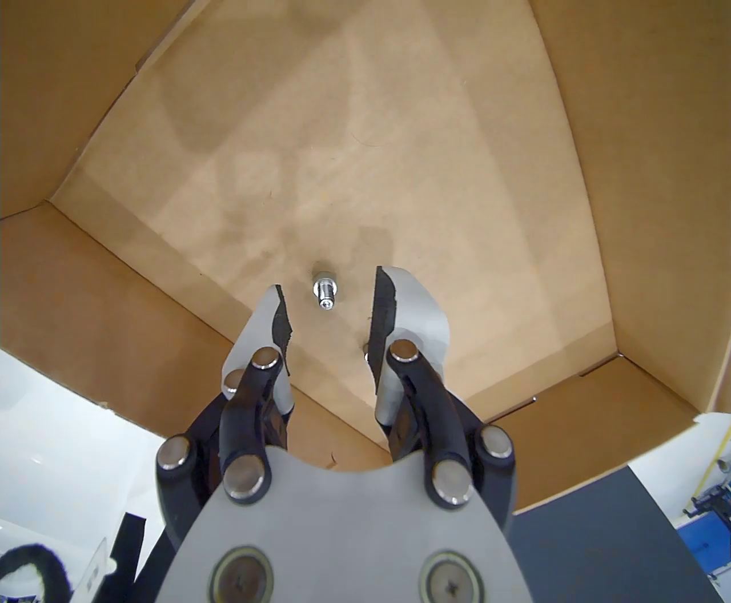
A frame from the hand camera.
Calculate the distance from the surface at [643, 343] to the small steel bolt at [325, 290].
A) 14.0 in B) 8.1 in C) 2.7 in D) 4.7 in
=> B) 8.1 in
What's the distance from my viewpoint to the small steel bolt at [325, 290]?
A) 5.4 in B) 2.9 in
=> A) 5.4 in
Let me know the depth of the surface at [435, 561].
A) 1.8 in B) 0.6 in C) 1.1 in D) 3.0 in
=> A) 1.8 in
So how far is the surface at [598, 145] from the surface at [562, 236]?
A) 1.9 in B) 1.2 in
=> A) 1.9 in
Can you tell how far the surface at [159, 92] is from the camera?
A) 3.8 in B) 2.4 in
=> A) 3.8 in
